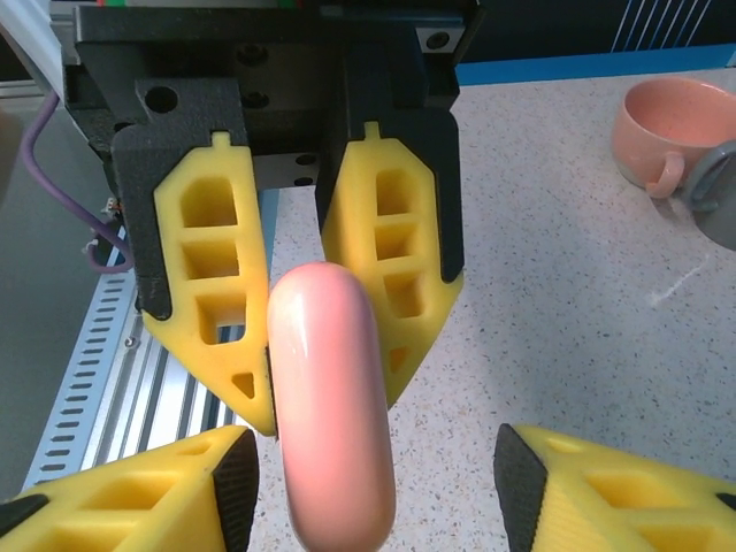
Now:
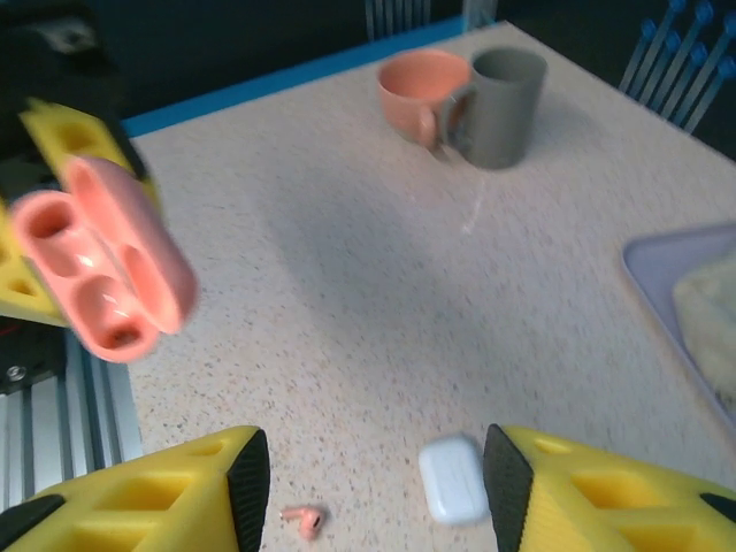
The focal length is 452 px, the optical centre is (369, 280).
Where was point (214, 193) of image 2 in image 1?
hidden
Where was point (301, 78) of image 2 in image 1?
[519, 75]
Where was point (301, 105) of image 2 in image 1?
[513, 105]
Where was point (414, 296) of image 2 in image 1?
[589, 370]
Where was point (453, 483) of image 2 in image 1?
out of view
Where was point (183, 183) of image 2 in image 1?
hidden
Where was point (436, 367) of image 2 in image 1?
hidden
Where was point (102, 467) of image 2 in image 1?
[215, 425]
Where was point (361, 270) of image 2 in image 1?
[534, 317]
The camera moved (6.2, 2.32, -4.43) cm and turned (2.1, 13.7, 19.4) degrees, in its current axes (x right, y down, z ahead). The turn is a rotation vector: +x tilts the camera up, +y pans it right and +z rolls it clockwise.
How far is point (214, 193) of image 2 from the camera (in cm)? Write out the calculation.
In image 1: hidden, so can't triangulate
Depth: about 54.9 cm
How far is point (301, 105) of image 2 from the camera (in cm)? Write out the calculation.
In image 1: (513, 105)
Lens distortion: small
With the camera's turn undone = (513, 105) rotated by (-2.1, -13.7, -19.4) degrees = (342, 110)
Parallax in x = 342 - 301 = 41 px
Pixels from centre = 342 - 369 = -27 px
Depth = (focal length * move right - pixels from centre * move ahead) / parallax = (452 * 6.2 - (-27) * (-4.43)) / 41 = (2802.4 - 119.61) / 41 = 2682.79 / 41 = 65.4 cm
